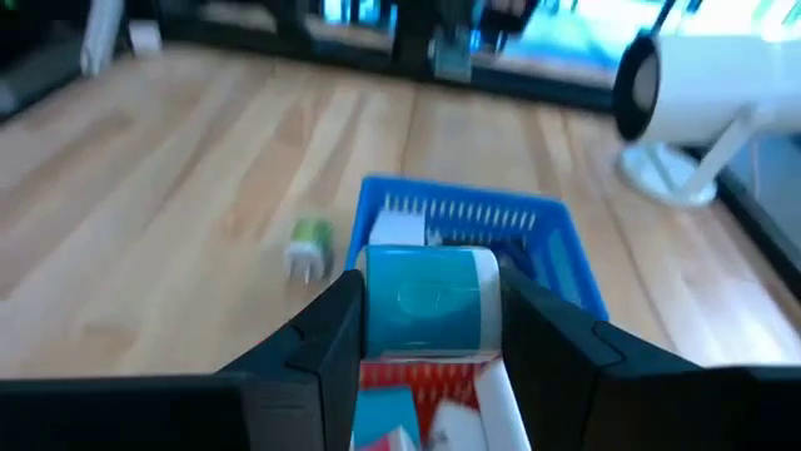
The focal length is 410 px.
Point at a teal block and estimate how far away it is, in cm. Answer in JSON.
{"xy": [428, 298], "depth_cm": 10.1}
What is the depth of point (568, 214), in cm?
29.6
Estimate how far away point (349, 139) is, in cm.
43.9
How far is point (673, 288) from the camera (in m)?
0.338
